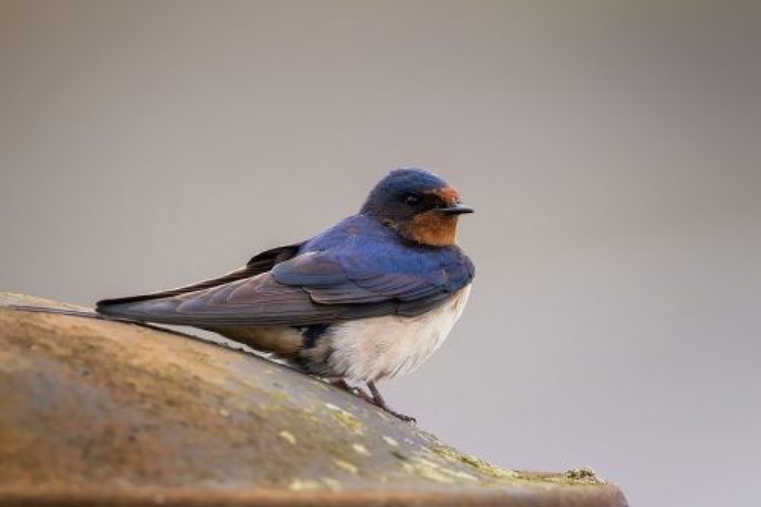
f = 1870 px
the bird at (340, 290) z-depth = 60 cm
